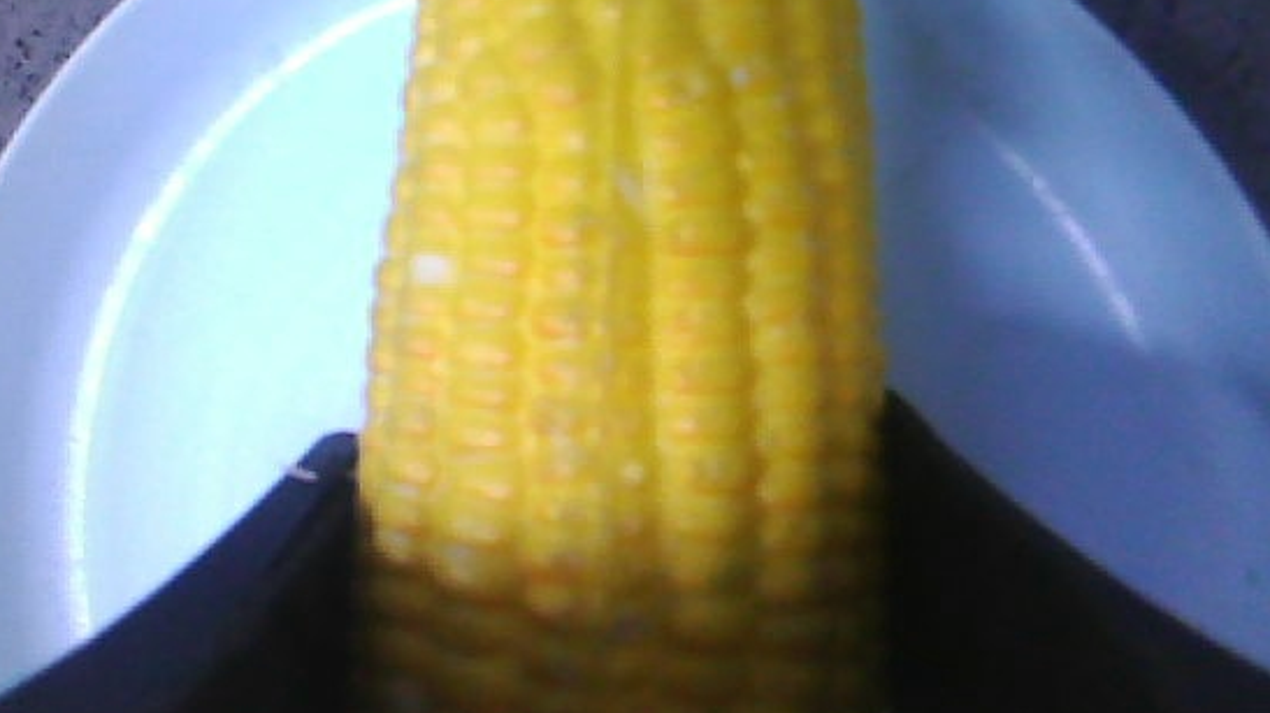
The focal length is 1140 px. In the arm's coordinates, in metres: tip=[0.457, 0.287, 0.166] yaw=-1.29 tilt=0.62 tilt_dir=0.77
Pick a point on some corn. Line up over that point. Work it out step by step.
Corn: pixel (618, 484)
Spot straight below the gripper: (628, 509)
Offset right in the image ≈ 0.006 m
Offset up in the image ≈ 0.003 m
Image right, in the arm's axes = (cos(yaw), sin(yaw)) = (cos(-1.29), sin(-1.29)) = (0.277, -0.961)
Image up, in the arm's axes = (-sin(yaw), cos(yaw)) = (0.961, 0.277)
Move = offset right * image right + offset up * image up = 0.006 * (0.277, -0.961) + 0.003 * (0.961, 0.277) = (0.005, -0.005) m
Goal = tip + move = (0.457, 0.287) + (0.005, -0.005) = (0.462, 0.282) m
Length of the move = sqrt(0.005^2 + (-0.005)^2) = 0.007 m
Lined up to begin with (within 0.02 m)? 0.007 < 0.02, so yes
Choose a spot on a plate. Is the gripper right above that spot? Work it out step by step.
Plate: pixel (149, 340)
Spot straight below the gripper: (628, 509)
Offset right in the image ≈ -0.085 m
Offset up in the image ≈ 0.022 m
Image right, in the arm's axes = (cos(yaw), sin(yaw)) = (cos(-1.29), sin(-1.29)) = (0.277, -0.961)
Image up, in the arm's axes = (-sin(yaw), cos(yaw)) = (0.961, 0.277)
Move = offset right * image right + offset up * image up = -0.085 * (0.277, -0.961) + 0.022 * (0.961, 0.277) = (-0.002, 0.088) m
Goal = tip + move = (0.457, 0.287) + (-0.002, 0.088) = (0.455, 0.375) m
Length of the move = sqrt((-0.002)^2 + 0.088^2) = 0.088 m
Lined up (within 0.02 m)? 0.088 >= 0.02, so no
